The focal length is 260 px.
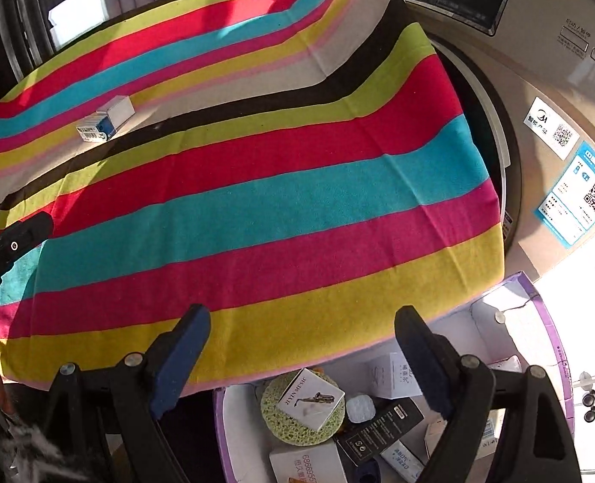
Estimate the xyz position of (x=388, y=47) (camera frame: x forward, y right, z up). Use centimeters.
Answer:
(21.8, 9.9, 21.2)

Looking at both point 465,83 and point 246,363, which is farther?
point 465,83

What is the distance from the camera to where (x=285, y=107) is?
0.28 m

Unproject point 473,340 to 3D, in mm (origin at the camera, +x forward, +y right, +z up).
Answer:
(265, 224, -130)

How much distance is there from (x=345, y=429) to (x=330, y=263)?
0.17 m

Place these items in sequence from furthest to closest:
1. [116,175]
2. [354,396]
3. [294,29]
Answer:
1. [294,29]
2. [116,175]
3. [354,396]

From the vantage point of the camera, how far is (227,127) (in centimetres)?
26.2

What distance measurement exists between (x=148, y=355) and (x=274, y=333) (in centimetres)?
9.0

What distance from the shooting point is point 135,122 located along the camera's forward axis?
291 mm

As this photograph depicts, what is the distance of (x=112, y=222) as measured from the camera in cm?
20.1

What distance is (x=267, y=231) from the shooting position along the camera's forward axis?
0.19 metres

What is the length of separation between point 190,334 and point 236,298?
7.3cm

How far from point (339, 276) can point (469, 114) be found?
0.692 feet

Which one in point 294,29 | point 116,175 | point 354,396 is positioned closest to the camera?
point 354,396

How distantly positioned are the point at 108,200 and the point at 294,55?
0.32 meters

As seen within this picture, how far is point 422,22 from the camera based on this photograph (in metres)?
0.22

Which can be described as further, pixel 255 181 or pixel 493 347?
pixel 493 347

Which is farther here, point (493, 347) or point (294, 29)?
point (294, 29)

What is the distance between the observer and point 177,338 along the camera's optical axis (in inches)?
3.34

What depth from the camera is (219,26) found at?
0.35 m

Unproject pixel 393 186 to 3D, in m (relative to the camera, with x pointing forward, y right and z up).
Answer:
(0.211, 0.081, 0.046)

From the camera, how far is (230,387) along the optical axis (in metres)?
0.18

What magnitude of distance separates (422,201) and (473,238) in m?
0.06
